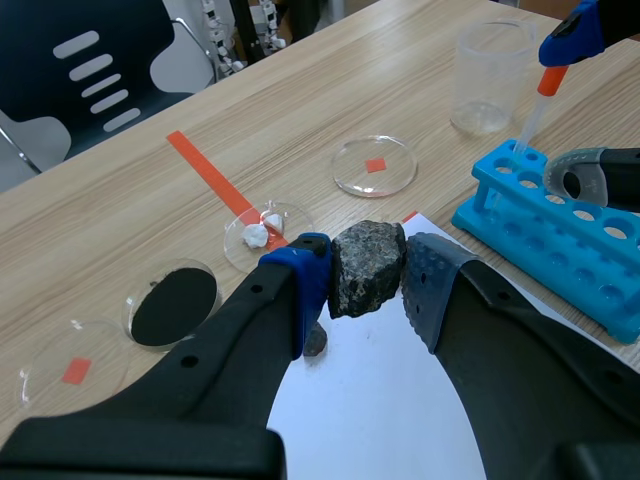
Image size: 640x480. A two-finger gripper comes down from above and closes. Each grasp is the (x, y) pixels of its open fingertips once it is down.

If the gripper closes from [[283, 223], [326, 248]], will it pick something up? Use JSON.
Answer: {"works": false, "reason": "misses"}

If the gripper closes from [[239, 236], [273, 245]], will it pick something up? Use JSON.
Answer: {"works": true}

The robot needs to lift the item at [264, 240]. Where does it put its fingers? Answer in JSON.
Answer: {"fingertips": [[239, 227], [276, 254]]}

